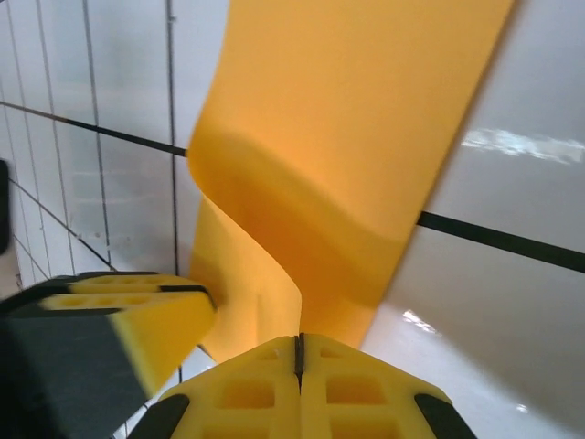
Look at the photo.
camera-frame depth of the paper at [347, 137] It's 10.4 centimetres away.
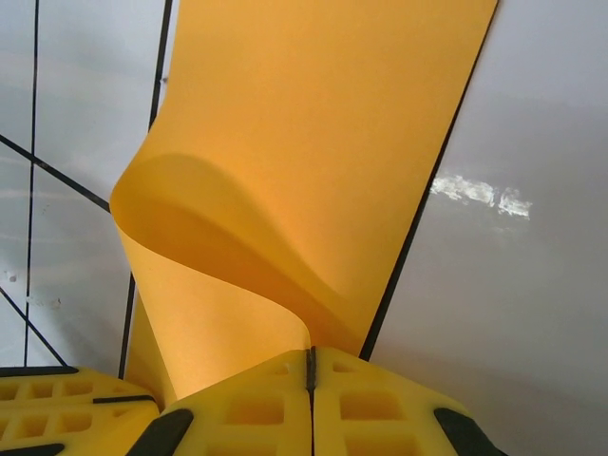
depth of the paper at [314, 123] It's 9.4 centimetres away.
